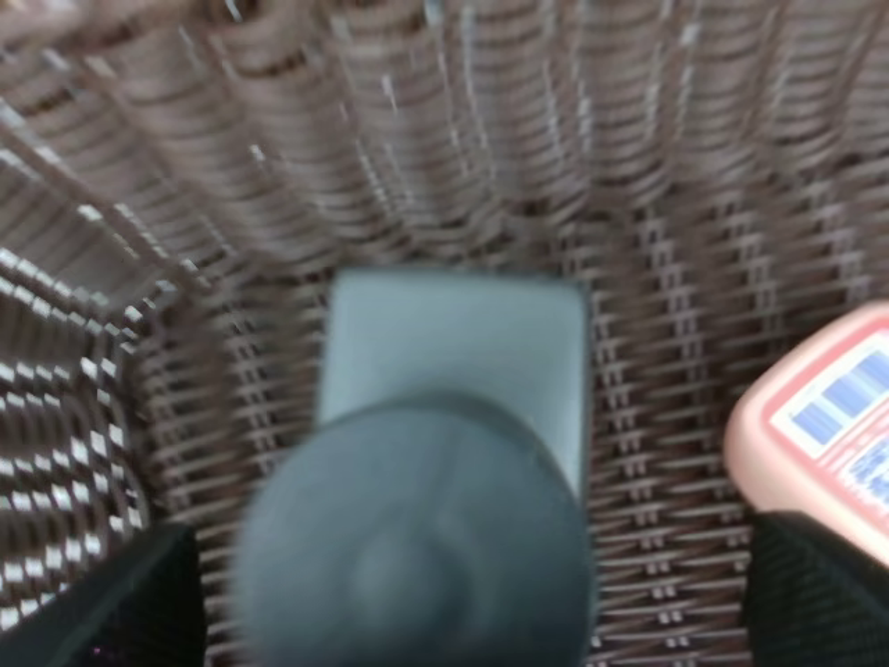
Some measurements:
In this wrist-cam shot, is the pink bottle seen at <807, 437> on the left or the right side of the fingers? Right.
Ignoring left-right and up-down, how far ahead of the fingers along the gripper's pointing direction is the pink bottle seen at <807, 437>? 4.0 centimeters.
